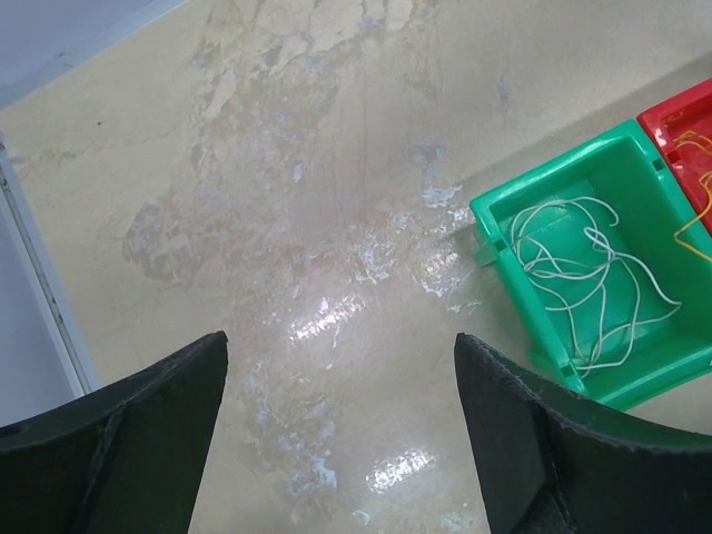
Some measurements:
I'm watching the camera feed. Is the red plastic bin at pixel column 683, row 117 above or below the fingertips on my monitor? above
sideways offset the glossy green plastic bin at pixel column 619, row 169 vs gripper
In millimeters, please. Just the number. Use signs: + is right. 187
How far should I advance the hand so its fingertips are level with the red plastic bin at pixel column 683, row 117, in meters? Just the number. 0.197
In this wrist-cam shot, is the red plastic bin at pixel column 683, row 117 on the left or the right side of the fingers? right
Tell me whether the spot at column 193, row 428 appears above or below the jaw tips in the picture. below
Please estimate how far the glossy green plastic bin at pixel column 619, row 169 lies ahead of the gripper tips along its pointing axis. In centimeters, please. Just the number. 16.8
